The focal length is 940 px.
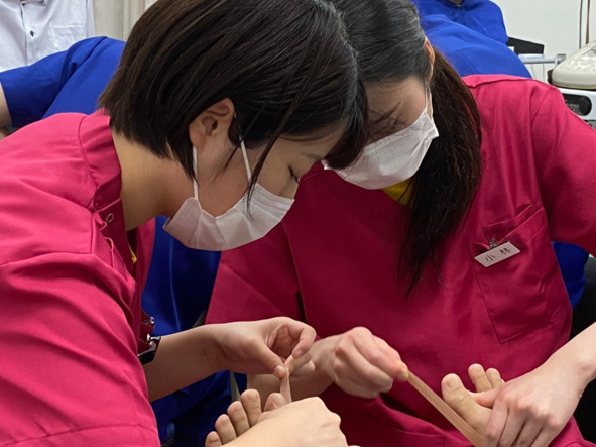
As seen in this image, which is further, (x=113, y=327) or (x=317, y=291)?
(x=317, y=291)

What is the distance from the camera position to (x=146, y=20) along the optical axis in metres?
1.01

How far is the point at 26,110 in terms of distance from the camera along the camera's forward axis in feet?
6.58

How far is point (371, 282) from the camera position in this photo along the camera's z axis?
4.58 ft

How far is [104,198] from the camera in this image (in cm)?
97

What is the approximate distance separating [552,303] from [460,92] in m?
0.35

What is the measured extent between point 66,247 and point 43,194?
0.07m

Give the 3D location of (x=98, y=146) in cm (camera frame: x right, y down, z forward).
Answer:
(-21, -8, 99)

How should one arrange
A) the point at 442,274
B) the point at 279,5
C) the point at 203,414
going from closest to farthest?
1. the point at 279,5
2. the point at 442,274
3. the point at 203,414

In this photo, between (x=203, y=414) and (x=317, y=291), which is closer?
(x=317, y=291)

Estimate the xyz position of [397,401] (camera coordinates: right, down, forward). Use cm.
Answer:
(15, 27, 141)

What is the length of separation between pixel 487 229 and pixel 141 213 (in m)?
0.56

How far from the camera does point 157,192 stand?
41.1 inches

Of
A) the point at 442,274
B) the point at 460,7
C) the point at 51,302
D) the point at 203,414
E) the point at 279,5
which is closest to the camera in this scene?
the point at 51,302

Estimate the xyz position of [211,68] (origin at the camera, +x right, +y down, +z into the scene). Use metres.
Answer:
(-0.09, -0.15, 0.93)

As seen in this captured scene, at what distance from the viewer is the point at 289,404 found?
1.01m

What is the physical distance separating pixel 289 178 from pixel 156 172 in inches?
5.9

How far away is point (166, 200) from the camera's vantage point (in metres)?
1.06

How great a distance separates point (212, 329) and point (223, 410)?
1.66 feet

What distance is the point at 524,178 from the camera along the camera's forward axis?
139 cm

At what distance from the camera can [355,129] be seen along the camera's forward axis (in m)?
1.11

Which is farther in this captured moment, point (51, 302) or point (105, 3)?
point (105, 3)

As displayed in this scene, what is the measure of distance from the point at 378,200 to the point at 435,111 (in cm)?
16
